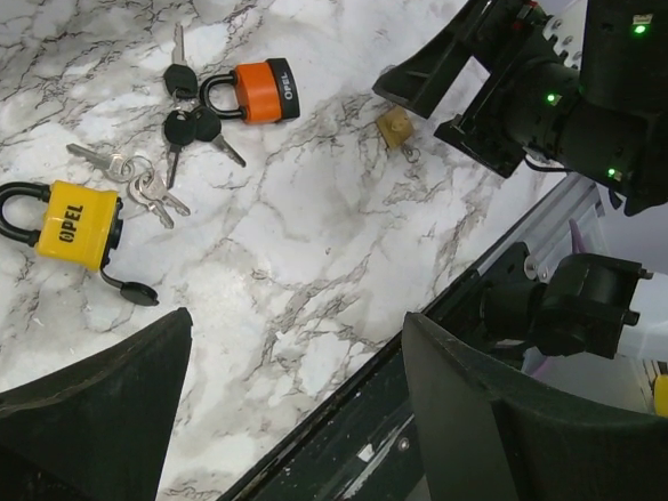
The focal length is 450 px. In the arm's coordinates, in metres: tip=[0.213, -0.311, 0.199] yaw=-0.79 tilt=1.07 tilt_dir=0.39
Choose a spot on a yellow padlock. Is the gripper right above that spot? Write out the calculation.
Yellow padlock: at (80, 232)
Spot straight below the gripper: (149, 311)
Gap right in the image ≈ -0.047 m
Gap up in the image ≈ 0.046 m
Image right, in the arm's axes = (cos(yaw), sin(yaw)) = (cos(-0.79), sin(-0.79)) = (0.704, -0.710)
Image up, in the arm's axes = (-sin(yaw), cos(yaw)) = (0.710, 0.704)
Move = gap right * image right + gap up * image up = -0.047 * (0.704, -0.710) + 0.046 * (0.710, 0.704) = (0.000, 0.066) m
Goal = tip + move = (0.213, -0.311) + (0.000, 0.066) = (0.213, -0.245) m
Length of the move = sqrt(0.000^2 + 0.066^2) = 0.066 m
Lined up (within 0.02 m)? 0.066 >= 0.02, so no
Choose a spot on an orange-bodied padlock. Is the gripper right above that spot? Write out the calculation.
Orange-bodied padlock: at (265, 89)
Spot straight below the gripper: (149, 311)
Gap right in the image ≈ 0.071 m
Gap up in the image ≈ 0.162 m
Image right, in the arm's axes = (cos(yaw), sin(yaw)) = (cos(-0.79), sin(-0.79)) = (0.704, -0.710)
Image up, in the arm's axes = (-sin(yaw), cos(yaw)) = (0.710, 0.704)
Move = gap right * image right + gap up * image up = 0.071 * (0.704, -0.710) + 0.162 * (0.710, 0.704) = (0.165, 0.064) m
Goal = tip + move = (0.213, -0.311) + (0.165, 0.064) = (0.378, -0.247) m
Length of the move = sqrt(0.165^2 + 0.064^2) = 0.177 m
Lined up (within 0.02 m)? 0.177 >= 0.02, so no
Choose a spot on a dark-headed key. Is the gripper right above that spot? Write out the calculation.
Dark-headed key: at (179, 78)
Spot straight below the gripper: (149, 311)
Gap right in the image ≈ 0.013 m
Gap up in the image ≈ 0.162 m
Image right, in the arm's axes = (cos(yaw), sin(yaw)) = (cos(-0.79), sin(-0.79)) = (0.704, -0.710)
Image up, in the arm's axes = (-sin(yaw), cos(yaw)) = (0.710, 0.704)
Move = gap right * image right + gap up * image up = 0.013 * (0.704, -0.710) + 0.162 * (0.710, 0.704) = (0.124, 0.105) m
Goal = tip + move = (0.213, -0.311) + (0.124, 0.105) = (0.337, -0.206) m
Length of the move = sqrt(0.124^2 + 0.105^2) = 0.162 m
Lined up (within 0.02 m)? 0.162 >= 0.02, so no
